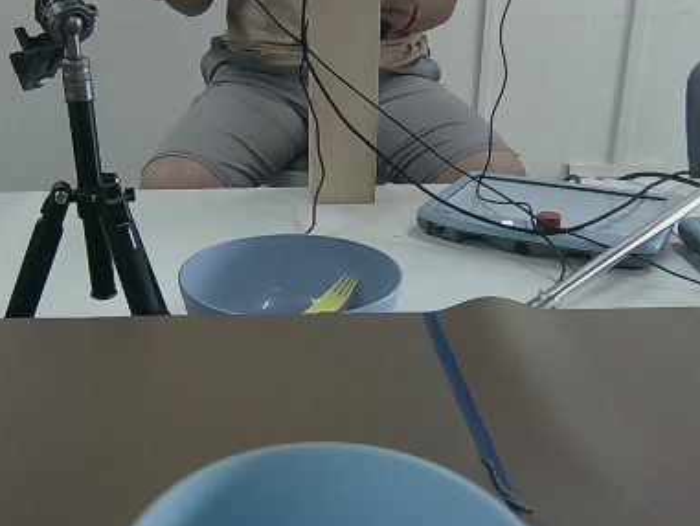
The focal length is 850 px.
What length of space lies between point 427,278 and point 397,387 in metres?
0.431

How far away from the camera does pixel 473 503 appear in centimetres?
19.7

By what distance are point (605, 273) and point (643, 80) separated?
5.709ft

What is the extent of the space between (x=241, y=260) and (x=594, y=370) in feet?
1.156

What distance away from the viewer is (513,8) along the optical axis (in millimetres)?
2444

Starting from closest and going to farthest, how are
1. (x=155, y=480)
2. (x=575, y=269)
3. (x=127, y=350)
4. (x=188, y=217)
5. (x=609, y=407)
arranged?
(x=155, y=480) → (x=609, y=407) → (x=127, y=350) → (x=575, y=269) → (x=188, y=217)

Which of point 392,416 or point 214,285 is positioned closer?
point 392,416

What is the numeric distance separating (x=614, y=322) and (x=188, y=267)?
356 millimetres

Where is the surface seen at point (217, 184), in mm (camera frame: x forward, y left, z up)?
(1355, 211, 125)

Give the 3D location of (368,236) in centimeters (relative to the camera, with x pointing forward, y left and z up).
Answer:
(110.3, -2.3, 3.4)

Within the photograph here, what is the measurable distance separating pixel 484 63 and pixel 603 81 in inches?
14.04

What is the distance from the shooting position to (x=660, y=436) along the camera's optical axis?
0.512 meters

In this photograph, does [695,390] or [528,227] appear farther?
[528,227]

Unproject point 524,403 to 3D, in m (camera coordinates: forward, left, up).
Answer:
(0.542, -0.107, -0.087)

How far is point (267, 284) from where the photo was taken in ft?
2.666

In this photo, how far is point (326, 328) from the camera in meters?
0.633

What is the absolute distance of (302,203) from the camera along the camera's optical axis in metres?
1.227

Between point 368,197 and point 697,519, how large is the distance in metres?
0.828

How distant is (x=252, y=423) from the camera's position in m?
0.509

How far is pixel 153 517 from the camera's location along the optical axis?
0.188m

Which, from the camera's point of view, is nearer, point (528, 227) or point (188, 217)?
point (528, 227)

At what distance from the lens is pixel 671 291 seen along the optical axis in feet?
3.157

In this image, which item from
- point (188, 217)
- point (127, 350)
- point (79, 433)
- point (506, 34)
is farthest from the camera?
point (506, 34)
